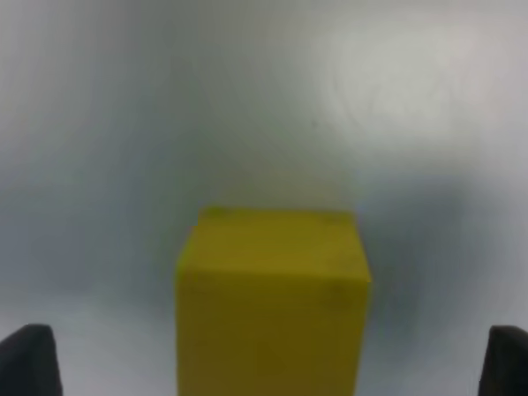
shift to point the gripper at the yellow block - 0.0 cm to the right and 1.2 cm up.
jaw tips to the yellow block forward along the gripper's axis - 0.9 cm.
